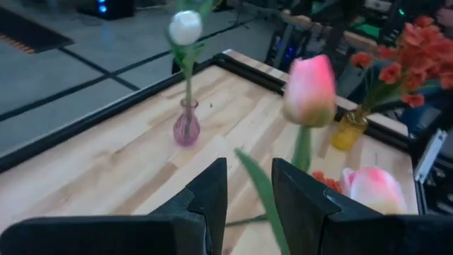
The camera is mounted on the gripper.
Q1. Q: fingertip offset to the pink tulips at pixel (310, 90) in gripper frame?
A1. Right 4.1 cm, up 2.9 cm, forward 4.8 cm

